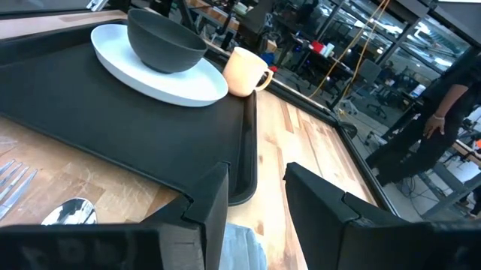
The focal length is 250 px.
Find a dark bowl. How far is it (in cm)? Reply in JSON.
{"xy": [166, 41], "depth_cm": 39.0}
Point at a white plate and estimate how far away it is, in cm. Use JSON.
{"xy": [162, 75], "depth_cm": 45.7}
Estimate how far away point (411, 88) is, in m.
4.11
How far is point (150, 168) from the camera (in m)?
0.28
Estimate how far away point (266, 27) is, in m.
0.65
